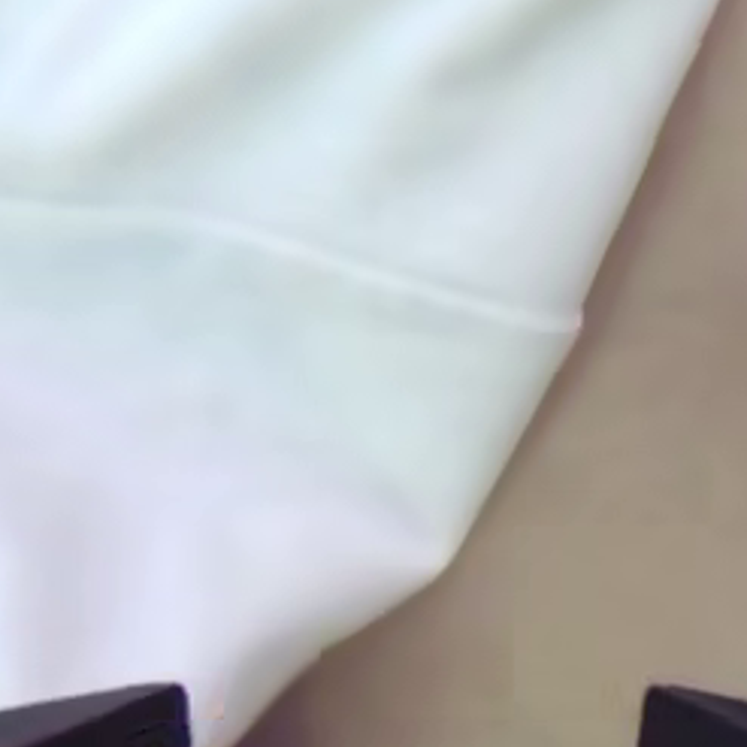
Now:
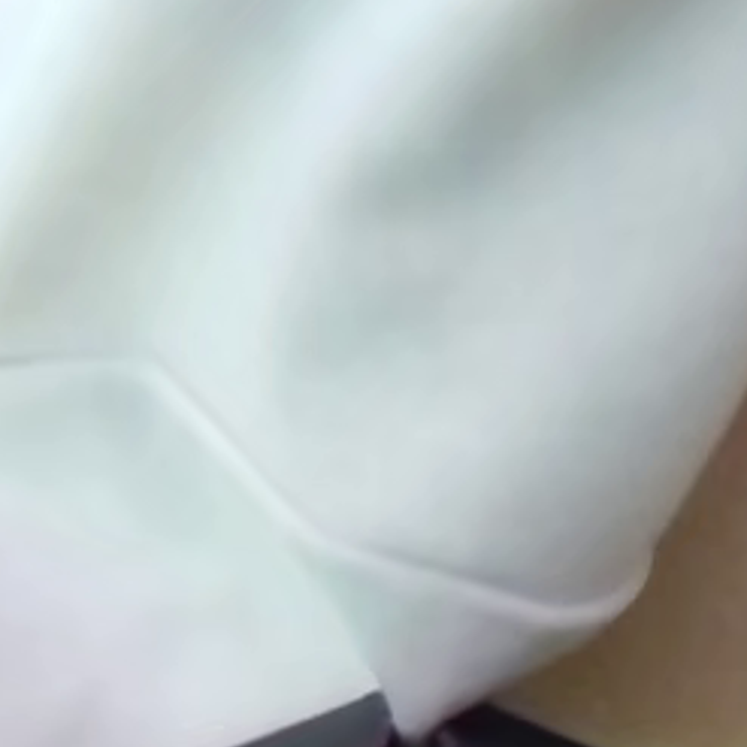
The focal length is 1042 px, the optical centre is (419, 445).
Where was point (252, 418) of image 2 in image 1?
[275, 229]
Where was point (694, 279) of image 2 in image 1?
[560, 147]
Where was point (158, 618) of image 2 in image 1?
[161, 392]
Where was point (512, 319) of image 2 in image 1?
[459, 164]
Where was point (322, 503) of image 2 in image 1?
[321, 280]
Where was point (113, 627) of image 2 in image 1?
[120, 402]
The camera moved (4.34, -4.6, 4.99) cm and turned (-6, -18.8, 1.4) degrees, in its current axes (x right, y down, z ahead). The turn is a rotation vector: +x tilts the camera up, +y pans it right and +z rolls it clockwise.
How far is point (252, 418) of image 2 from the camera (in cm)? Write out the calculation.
Same point in image 1: (275, 229)
Lens distortion: small
Without the rotation = (275, 229) rotated by (6, 18.8, -1.4) degrees = (614, 109)
Shift in x = 614 − 252 = 362 px
Pixels from centre = 614 − 419 = 195 px
Depth = (focal length × move right − pixels from centre × move ahead) ÷ shift = (1042 × 4.34 − 195 × 4.99) ÷ 362 = (4522.28 − 973.05) ÷ 362 = 3549.23 ÷ 362 = 9.8 cm
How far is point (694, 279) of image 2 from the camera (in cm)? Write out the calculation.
Same point in image 1: (560, 147)
Lens distortion: too large to triangulate
Depth ≈ 7.6 cm
